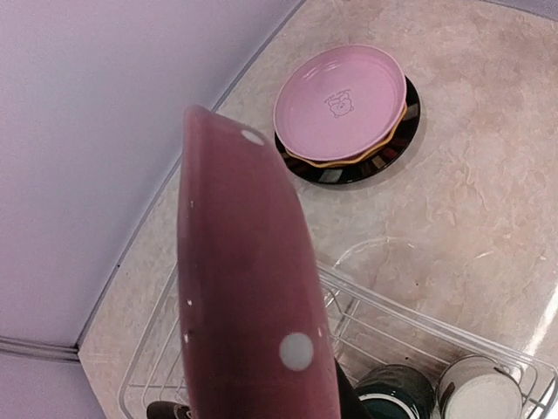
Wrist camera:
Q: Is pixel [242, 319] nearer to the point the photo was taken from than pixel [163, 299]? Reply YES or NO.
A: YES.
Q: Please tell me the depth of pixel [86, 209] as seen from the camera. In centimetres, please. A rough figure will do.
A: 54 centimeters.
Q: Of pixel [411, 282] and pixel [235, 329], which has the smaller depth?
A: Pixel [235, 329].
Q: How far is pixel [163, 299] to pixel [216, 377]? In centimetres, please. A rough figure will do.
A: 50 centimeters.
